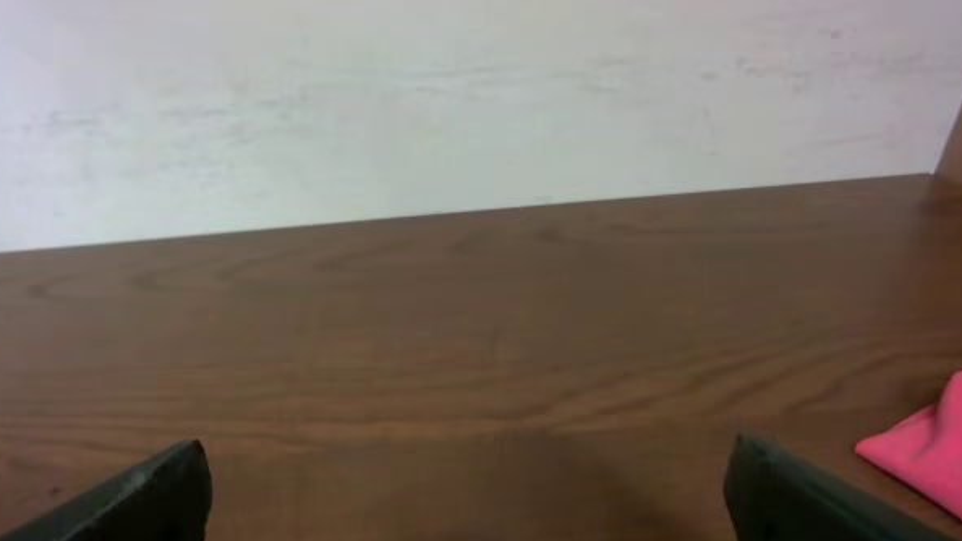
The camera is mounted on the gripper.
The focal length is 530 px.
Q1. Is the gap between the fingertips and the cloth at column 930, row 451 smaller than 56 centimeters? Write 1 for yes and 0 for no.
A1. 1

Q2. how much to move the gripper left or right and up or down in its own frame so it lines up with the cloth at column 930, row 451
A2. right: 23.4 centimeters and down: 11.2 centimeters

